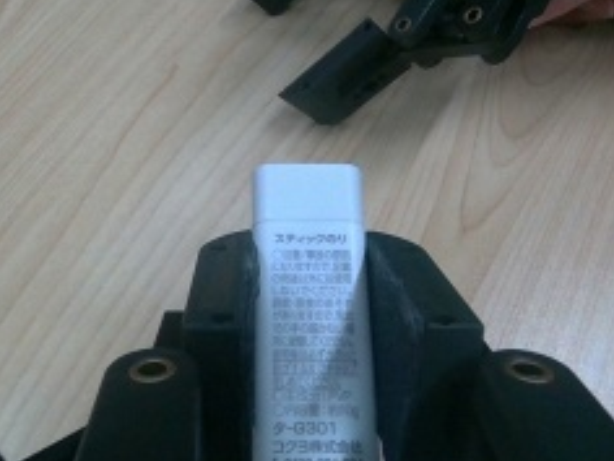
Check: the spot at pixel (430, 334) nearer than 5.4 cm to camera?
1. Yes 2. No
2.
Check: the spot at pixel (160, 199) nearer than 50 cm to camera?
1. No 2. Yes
2.
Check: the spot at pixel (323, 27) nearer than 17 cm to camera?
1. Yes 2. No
2.
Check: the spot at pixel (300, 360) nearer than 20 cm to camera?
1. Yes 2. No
1.
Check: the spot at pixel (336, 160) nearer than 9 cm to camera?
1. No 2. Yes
1.
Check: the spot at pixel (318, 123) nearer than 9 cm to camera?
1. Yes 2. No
2.
